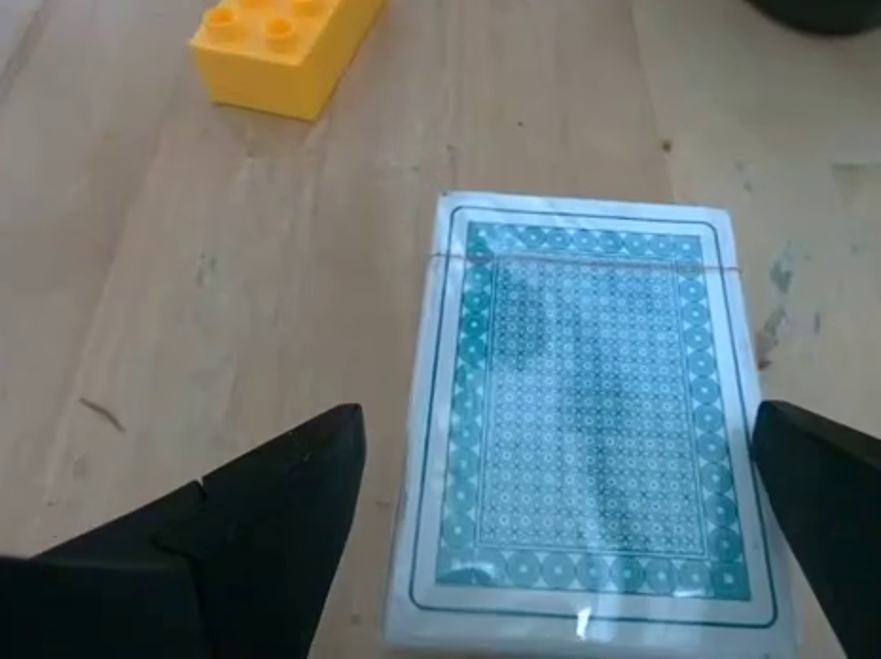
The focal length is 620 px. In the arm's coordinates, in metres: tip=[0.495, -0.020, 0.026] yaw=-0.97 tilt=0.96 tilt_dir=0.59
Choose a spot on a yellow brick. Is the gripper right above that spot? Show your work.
Yellow brick: pixel (290, 44)
Spot straight below the gripper: (557, 433)
Offset right in the image ≈ -0.065 m
Offset up in the image ≈ 0.103 m
Image right, in the arm's axes = (cos(yaw), sin(yaw)) = (cos(-0.97), sin(-0.97)) = (0.565, -0.825)
Image up, in the arm's axes = (-sin(yaw), cos(yaw)) = (0.825, 0.565)
Move = offset right · image right + offset up · image up = -0.065 · (0.565, -0.825) + 0.103 · (0.825, 0.565) = (0.048, 0.112) m
Goal = tip + move = (0.495, -0.020) + (0.048, 0.112) = (0.543, 0.092) m
Length of the move = √(0.048² + 0.112²) = 0.122 m
Lined up (within 0.02 m)? 0.122 ≥ 0.02, so no
